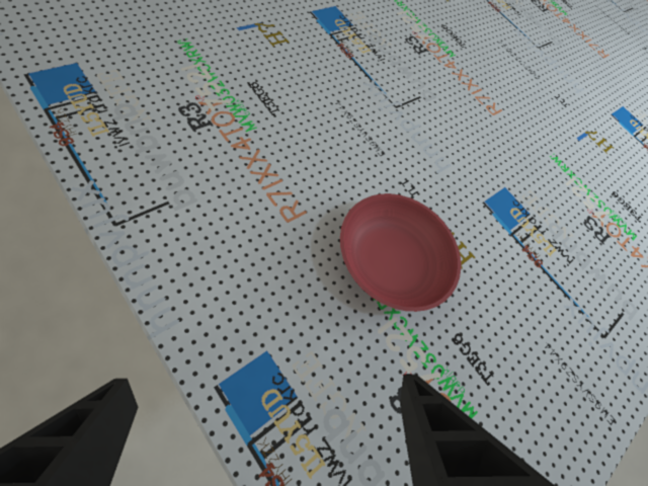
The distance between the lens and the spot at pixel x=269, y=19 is 41 cm.
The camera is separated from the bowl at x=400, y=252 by 31 cm.
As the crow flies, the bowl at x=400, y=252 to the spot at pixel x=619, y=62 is 53 cm.
